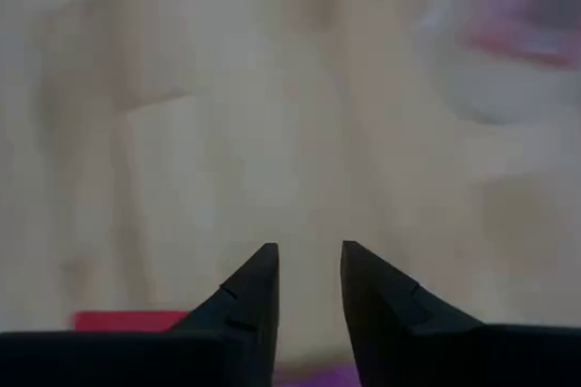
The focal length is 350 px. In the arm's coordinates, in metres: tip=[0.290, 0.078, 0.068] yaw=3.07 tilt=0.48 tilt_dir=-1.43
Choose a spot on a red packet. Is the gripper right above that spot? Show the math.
Red packet: pixel (534, 30)
Spot straight below the gripper: (303, 246)
Offset right in the image ≈ 0.127 m
Offset up in the image ≈ 0.117 m
Image right, in the arm's axes = (cos(yaw), sin(yaw)) = (cos(3.07), sin(3.07)) = (-0.997, 0.072)
Image up, in the arm's axes = (-sin(yaw), cos(yaw)) = (-0.072, -0.997)
Move = offset right * image right + offset up * image up = 0.127 * (-0.997, 0.072) + 0.117 * (-0.072, -0.997) = (-0.135, -0.108) m
Goal = tip + move = (0.290, 0.078) + (-0.135, -0.108) = (0.155, -0.030) m
Length of the move = sqrt((-0.135)^2 + (-0.108)^2) = 0.173 m
Lined up (within 0.02 m)? 0.173 >= 0.02, so no
